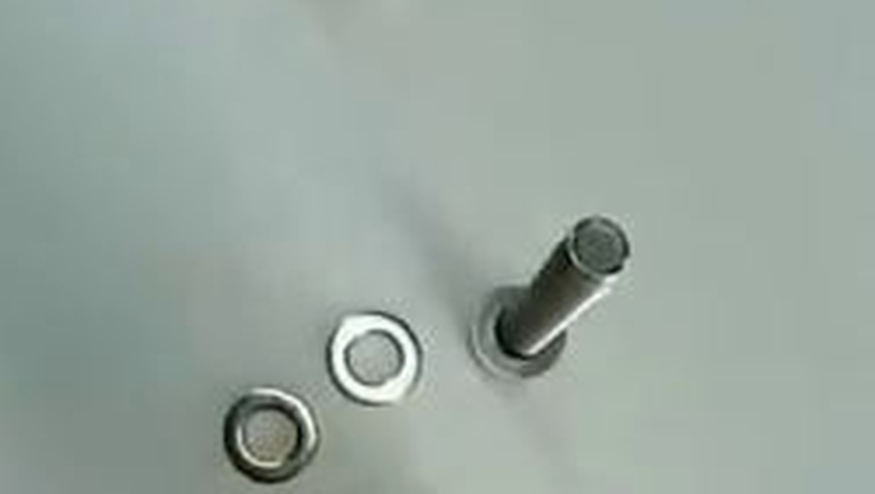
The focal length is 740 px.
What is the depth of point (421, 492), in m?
0.148
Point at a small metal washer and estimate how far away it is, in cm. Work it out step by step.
Position in the image: (355, 331)
Endpoints: (330, 359), (421, 359)
Size in the image = 421 - 330 = 91 px
Real size ≈ 1.9 cm
Distance from the camera = focal length · real size / size in the image = 740 · 1.9 / 91 = 15.5 cm
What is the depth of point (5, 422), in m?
0.151
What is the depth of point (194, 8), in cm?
17.8
